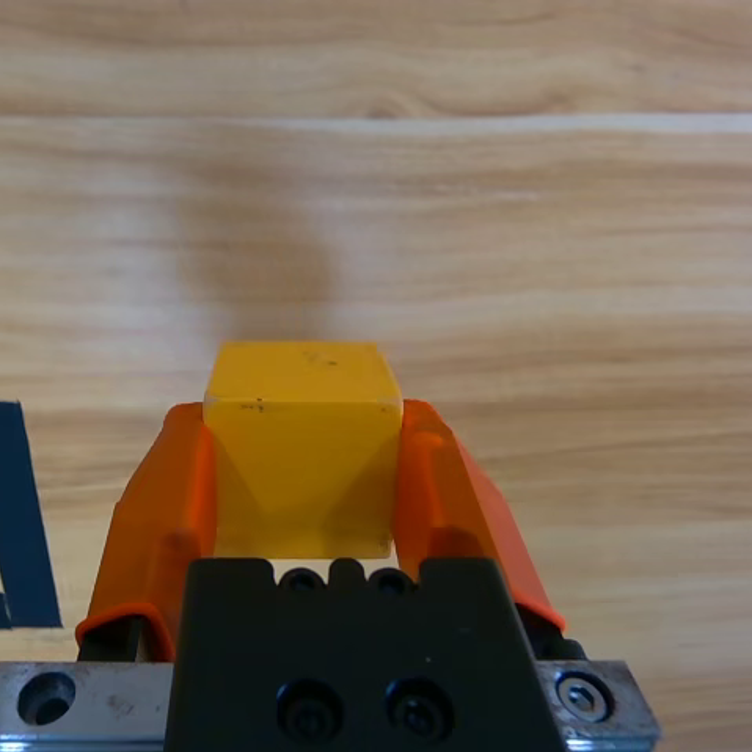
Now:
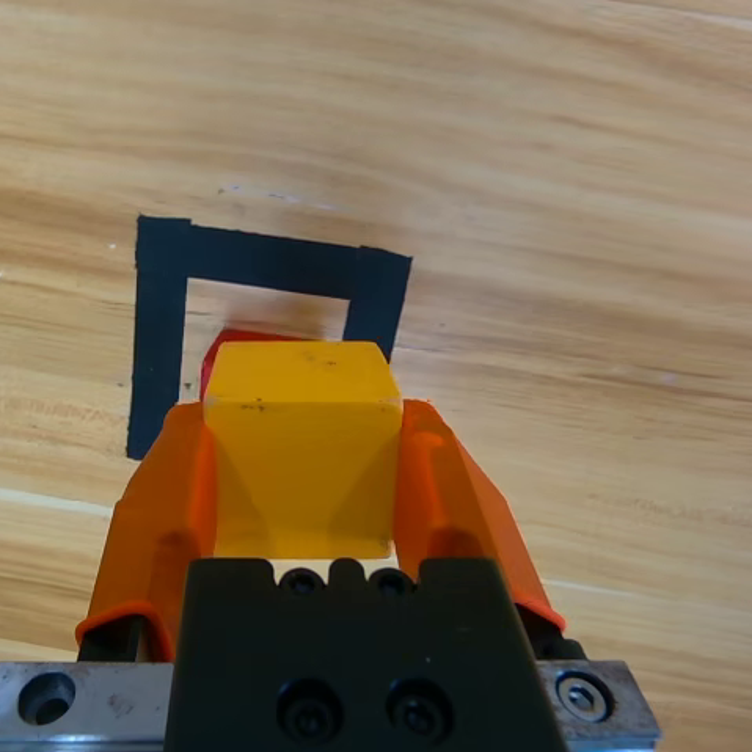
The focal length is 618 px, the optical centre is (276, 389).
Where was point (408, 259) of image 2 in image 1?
[17, 404]
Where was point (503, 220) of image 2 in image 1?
[100, 350]
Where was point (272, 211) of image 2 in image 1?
out of view
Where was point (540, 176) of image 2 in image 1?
[121, 301]
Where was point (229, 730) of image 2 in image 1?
on the gripper
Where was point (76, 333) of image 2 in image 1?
out of view
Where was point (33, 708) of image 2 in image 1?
on the gripper
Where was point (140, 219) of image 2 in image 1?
out of view
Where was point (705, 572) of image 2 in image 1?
hidden
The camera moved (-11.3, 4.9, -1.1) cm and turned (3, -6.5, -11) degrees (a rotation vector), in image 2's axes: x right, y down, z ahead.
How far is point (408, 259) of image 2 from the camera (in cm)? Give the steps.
In image 1: (17, 404)
Lens distortion: small
With the camera's turn undone = (17, 404) rotated by (-3, 6.5, 11) degrees = (94, 394)
Disparity in x = 94 − 408 = -314 px
Pixels from centre = 94 − 276 = -182 px
Depth = (focal length × move right − pixels from centre × move ahead) / disparity = (618 × (-11.3) − (-182) × (-1.1)) / (-314) = (-6983.4 − 200.2) / (-314) = -7183.6 / (-314) = 22.9 cm
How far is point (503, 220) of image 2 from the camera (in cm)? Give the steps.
In image 1: (100, 350)
Lens distortion: small
With the camera's turn undone = (100, 350) rotated by (-3, 6.5, 11) degrees = (181, 357)
Disparity in x = 181 − 503 = -322 px
Pixels from centre = 181 − 276 = -95 px
Depth = (focal length × move right − pixels from centre × move ahead) / disparity = (618 × (-11.3) − (-95) × (-1.1)) / (-322) = (-6983.4 − 104.5) / (-322) = -7087.9 / (-322) = 22.0 cm
